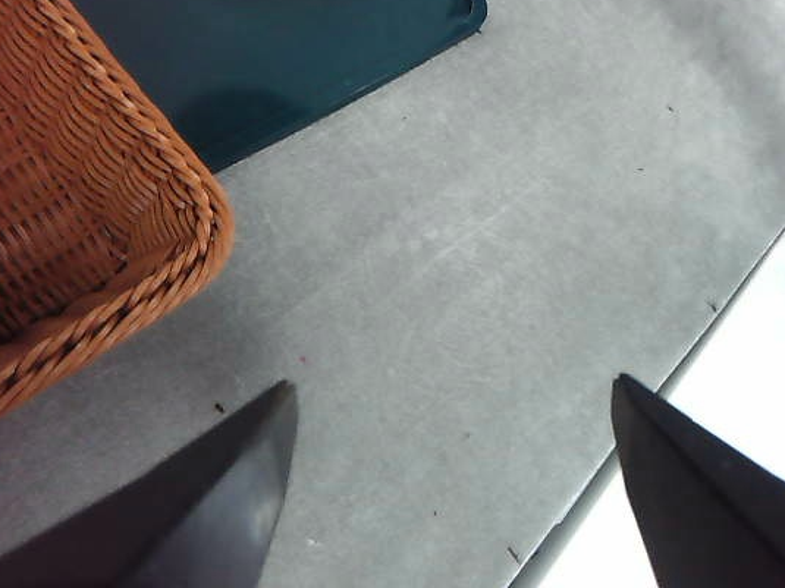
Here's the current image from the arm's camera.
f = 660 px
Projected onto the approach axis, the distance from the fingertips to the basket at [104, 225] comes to 18 cm.
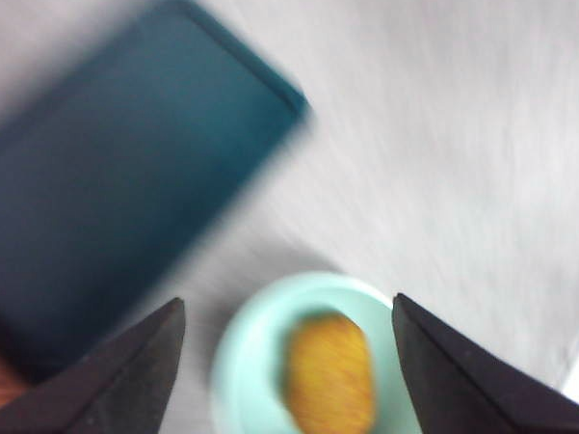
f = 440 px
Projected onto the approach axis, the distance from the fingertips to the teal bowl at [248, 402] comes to 11 cm.
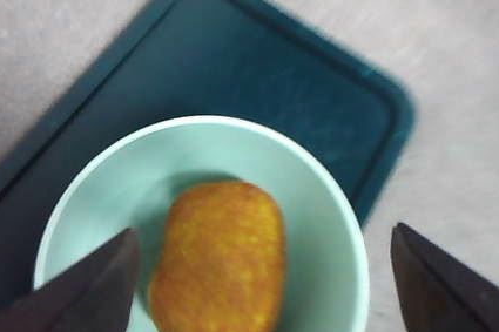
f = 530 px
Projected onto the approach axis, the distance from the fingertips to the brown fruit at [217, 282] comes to 6 cm.
